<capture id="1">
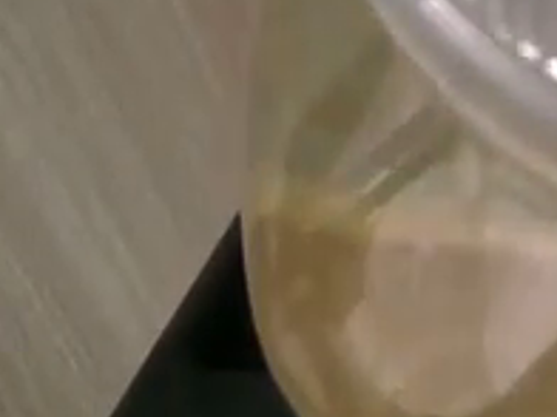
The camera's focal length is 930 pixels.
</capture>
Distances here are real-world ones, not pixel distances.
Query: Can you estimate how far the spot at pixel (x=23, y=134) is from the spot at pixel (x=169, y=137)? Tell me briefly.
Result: roughly 0.056 m
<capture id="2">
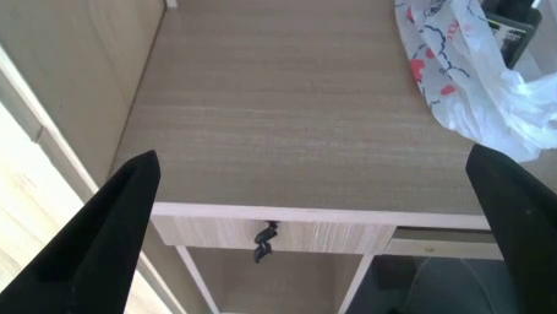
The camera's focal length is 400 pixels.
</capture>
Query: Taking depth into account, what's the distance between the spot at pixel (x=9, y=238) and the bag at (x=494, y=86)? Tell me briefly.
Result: Somewhere around 0.541 m.
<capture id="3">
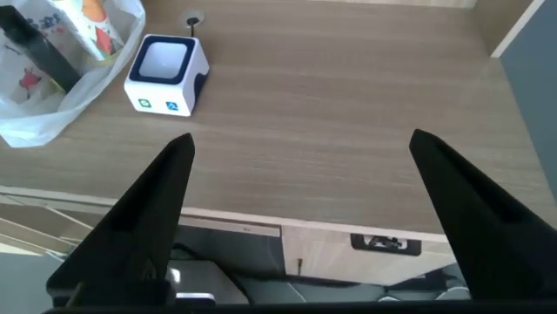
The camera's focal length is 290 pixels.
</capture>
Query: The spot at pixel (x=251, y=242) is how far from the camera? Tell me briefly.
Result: Approximately 1.047 m.
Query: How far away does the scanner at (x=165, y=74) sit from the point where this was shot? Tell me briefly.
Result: About 0.429 m.
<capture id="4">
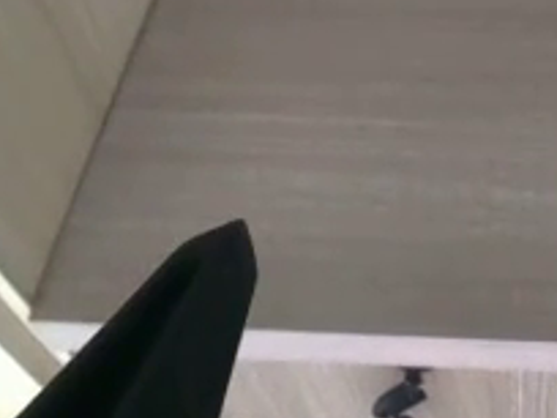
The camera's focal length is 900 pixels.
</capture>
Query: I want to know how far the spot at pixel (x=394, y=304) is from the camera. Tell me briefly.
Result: Looks like 0.414 m.
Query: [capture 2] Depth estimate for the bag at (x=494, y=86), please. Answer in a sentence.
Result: It's about 0.377 m away.
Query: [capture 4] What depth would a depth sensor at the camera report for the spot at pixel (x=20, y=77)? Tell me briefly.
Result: Estimated at 0.446 m.
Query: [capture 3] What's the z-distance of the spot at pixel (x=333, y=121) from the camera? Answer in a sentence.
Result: It's roughly 0.457 m from the lens.
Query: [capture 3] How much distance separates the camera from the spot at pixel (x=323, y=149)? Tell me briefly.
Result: 0.430 m from the camera.
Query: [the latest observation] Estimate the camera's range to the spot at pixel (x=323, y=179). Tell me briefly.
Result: About 0.468 m from the camera.
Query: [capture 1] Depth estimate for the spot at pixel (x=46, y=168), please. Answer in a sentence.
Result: I'd say 0.401 m.
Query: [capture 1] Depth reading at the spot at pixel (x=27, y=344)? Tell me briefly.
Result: 0.390 m, roughly.
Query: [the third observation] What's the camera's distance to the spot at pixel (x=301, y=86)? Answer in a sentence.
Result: I'd estimate 0.495 m.
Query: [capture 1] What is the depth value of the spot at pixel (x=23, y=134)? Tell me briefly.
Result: About 0.400 m from the camera.
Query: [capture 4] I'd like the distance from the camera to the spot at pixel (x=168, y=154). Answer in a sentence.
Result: It's 0.498 m away.
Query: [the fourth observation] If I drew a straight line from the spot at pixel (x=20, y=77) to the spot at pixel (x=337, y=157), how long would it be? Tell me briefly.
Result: Close to 0.147 m.
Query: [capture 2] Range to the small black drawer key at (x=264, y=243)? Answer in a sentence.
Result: It's about 0.453 m away.
